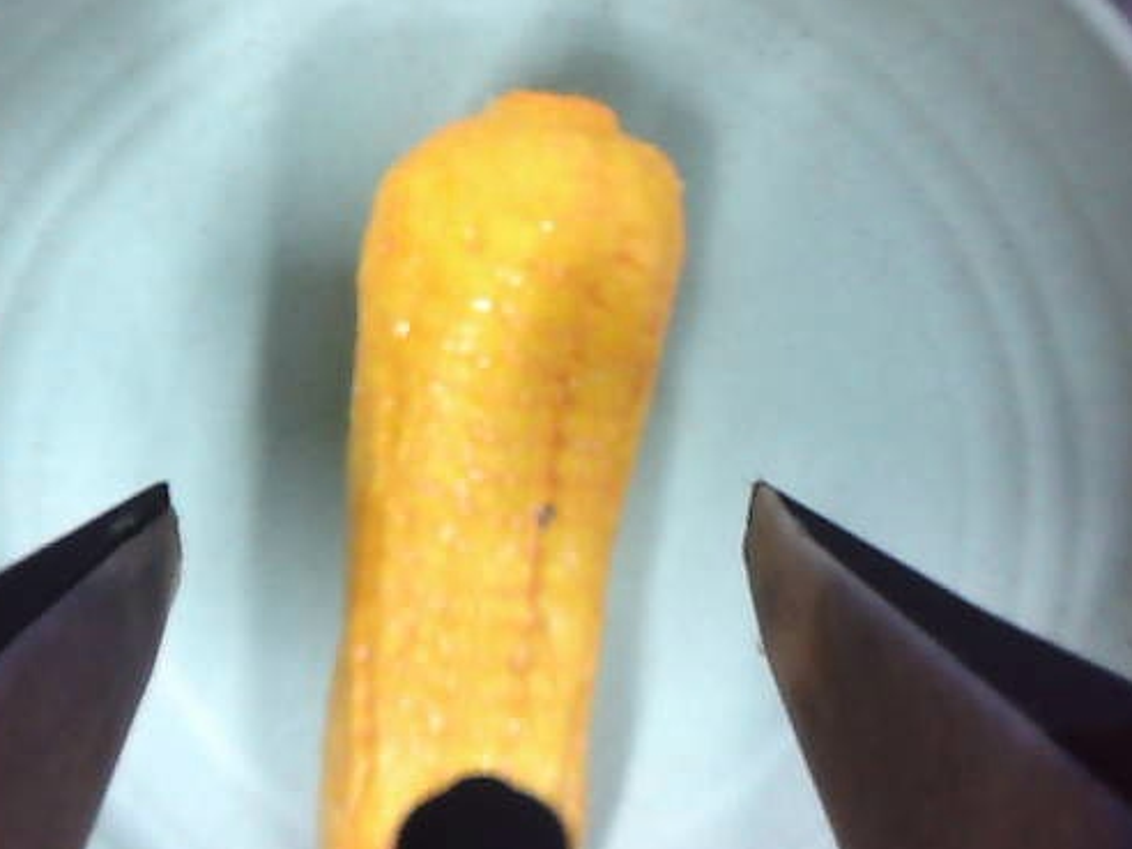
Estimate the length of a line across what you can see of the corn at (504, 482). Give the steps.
True span ≈ 3.3 cm
Opposite edges: (348, 472), (624, 491)
Apparent span = √((624 - 348)² + (491 - 472)²) = 277 px
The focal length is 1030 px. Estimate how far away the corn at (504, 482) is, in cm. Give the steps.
Depth = focal length × true span / apparent span = 1030 × 3.3 / 277 = 12.3 cm
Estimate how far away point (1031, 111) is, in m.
0.137
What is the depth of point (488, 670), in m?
0.118
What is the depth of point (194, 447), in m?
0.153
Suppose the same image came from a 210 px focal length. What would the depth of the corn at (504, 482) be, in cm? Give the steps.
Depth = focal length × true span / apparent span = 210 × 3.3 / 277 = 2.5 cm
